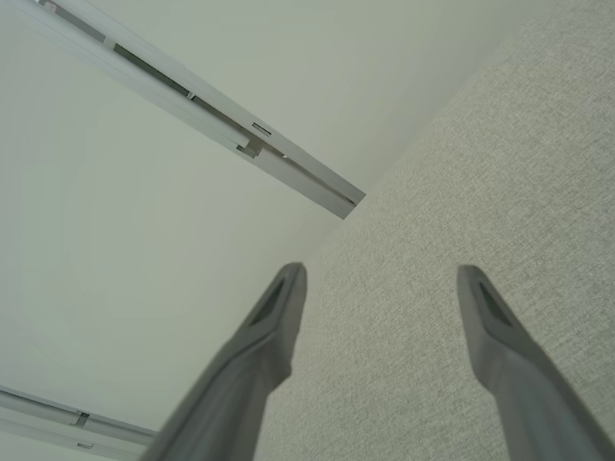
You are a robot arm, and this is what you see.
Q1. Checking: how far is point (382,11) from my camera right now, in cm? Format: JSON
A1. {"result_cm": 59.8}

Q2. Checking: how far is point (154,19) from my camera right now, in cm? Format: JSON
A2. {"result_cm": 63.3}

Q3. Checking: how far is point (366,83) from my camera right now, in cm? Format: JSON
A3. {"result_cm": 66.0}

